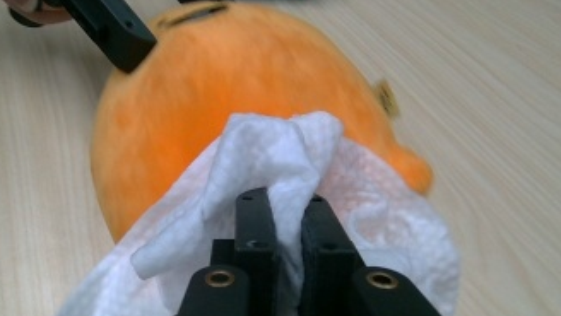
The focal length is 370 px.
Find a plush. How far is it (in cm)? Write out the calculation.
Location: (221, 81)
Edges: (94, 130), (370, 89)
Span in pixels = √((370 - 94)² + (130 - 89)²) = 279 px
True span ≈ 10.7 cm
Depth = focal length × true span / span in pixels = 370 × 10.7 / 279 = 14.2 cm
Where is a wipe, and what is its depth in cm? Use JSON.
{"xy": [264, 173], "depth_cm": 9.6}
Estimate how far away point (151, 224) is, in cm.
10.1
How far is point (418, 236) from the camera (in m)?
0.09
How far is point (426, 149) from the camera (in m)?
0.24
